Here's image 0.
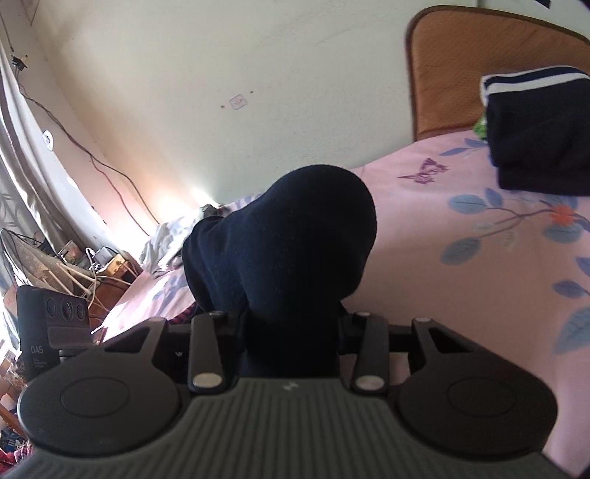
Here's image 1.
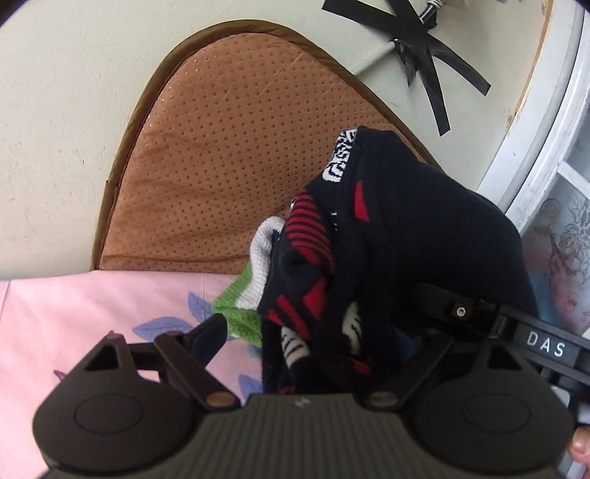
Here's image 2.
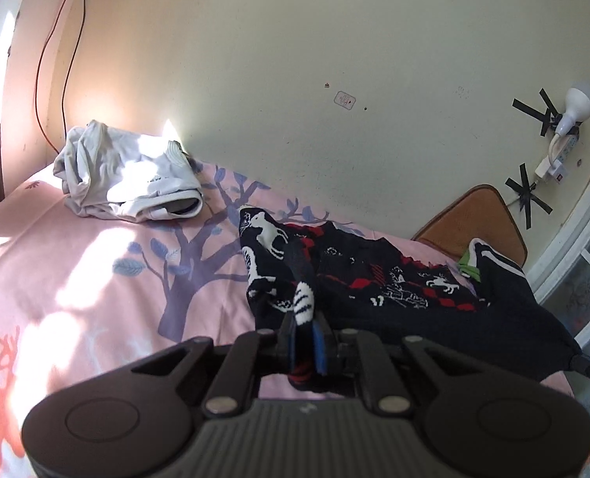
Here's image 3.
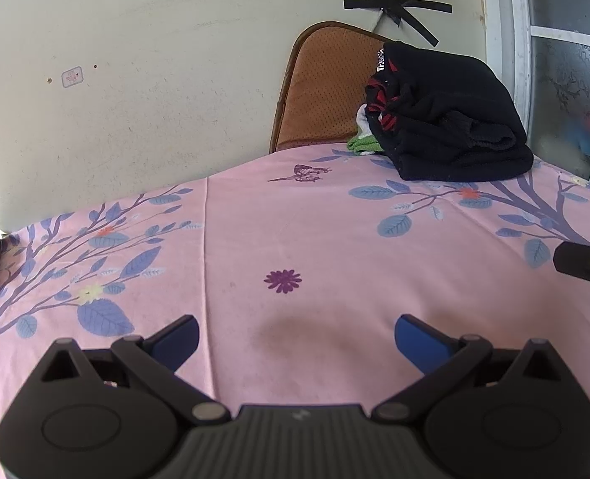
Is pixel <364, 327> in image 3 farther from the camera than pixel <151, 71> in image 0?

no

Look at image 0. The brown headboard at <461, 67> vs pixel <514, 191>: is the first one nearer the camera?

no

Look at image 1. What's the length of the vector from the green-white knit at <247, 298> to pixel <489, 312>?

147 mm

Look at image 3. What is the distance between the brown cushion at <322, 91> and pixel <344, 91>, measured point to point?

36 mm

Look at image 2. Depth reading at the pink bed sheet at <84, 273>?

230 mm

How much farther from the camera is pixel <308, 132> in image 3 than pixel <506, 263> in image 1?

325 mm

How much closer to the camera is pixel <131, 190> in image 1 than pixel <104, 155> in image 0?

562 mm

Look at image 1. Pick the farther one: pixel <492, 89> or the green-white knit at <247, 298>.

pixel <492, 89>

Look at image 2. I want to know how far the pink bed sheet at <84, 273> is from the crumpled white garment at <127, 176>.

169 mm

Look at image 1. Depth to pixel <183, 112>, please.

150 mm

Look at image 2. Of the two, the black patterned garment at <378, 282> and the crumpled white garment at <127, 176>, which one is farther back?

the black patterned garment

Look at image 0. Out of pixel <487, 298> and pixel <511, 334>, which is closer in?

pixel <511, 334>

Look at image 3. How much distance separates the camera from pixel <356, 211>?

294 mm

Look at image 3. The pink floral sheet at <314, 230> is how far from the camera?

277 mm

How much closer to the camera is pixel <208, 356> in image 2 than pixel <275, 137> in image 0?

450 mm

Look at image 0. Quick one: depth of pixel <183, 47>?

441 mm

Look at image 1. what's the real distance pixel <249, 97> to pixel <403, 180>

112 mm

